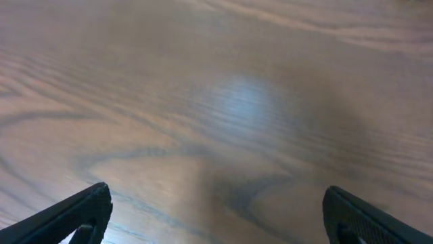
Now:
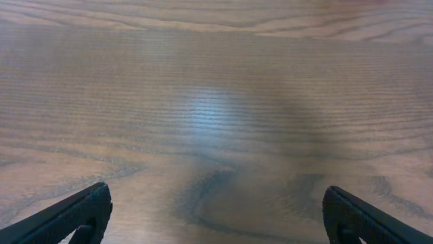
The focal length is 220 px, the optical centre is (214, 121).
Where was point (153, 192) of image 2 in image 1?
[210, 176]
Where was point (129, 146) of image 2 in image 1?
[194, 127]
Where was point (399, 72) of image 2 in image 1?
out of view
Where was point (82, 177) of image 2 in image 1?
[147, 146]
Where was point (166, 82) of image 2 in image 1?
[238, 71]
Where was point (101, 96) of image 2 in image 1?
[174, 72]
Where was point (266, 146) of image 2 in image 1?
[328, 160]
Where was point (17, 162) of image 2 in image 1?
[95, 118]
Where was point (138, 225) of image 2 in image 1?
[192, 204]
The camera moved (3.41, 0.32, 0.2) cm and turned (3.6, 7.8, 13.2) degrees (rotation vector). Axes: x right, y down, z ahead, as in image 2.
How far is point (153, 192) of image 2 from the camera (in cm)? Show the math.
Same point in image 1: (210, 176)
Lens distortion: small
With the camera's turn undone = (210, 176) rotated by (-3.6, -7.8, -13.2) degrees = (194, 194)
Disparity in x = 194 - 153 = 41 px
Pixels from centre = 194 - 214 = -20 px
Depth = (focal length * move right - pixels from centre * move ahead) / disparity = (220 * 3.41 - (-20) * 0.2) / 41 = (750.2 - (-4)) / 41 = 754.2 / 41 = 18.4 cm
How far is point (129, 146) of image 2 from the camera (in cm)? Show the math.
Same point in image 1: (194, 127)
Lens distortion: small
With the camera's turn undone = (194, 127) rotated by (-3.6, -7.8, -13.2) degrees = (167, 149)
Disparity in x = 167 - 129 = 38 px
Pixels from centre = 167 - 214 = -47 px
Depth = (focal length * move right - pixels from centre * move ahead) / disparity = (220 * 3.41 - (-47) * 0.2) / 38 = (750.2 - (-9.4)) / 38 = 759.6 / 38 = 20.0 cm
